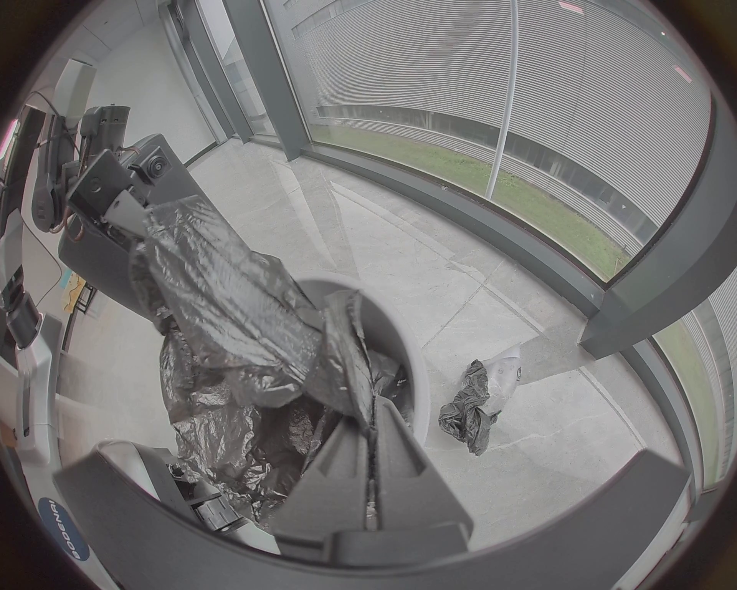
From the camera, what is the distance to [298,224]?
0.622 m

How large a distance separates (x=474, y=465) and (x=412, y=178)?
28.89 inches

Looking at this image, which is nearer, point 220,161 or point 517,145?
point 517,145

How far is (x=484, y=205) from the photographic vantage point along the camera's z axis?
455 mm

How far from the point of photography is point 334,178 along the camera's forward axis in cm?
73.6

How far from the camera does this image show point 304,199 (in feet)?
2.280

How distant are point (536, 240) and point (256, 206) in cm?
100.3

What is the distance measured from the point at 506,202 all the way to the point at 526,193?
59mm

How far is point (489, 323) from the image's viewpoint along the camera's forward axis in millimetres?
360

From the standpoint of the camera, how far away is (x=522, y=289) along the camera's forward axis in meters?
0.376

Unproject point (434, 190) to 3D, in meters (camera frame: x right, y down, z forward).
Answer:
(0.189, -0.304, 0.519)

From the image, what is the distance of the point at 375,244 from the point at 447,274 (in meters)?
0.201

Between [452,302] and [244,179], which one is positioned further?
[244,179]

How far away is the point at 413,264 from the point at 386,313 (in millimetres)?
327

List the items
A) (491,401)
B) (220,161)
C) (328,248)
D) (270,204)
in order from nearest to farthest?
(491,401) < (328,248) < (270,204) < (220,161)

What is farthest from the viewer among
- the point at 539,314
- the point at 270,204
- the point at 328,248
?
the point at 270,204

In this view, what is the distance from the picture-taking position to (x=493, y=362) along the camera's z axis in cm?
27.5

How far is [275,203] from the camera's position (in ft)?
2.412

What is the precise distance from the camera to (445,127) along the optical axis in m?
0.395

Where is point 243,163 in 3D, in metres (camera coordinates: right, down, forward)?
(-0.958, -1.007, 1.190)

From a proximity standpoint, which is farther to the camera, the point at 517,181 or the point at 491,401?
the point at 517,181

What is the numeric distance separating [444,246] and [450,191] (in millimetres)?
184

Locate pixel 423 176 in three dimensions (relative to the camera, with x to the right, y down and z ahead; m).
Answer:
(0.171, -0.378, 0.561)
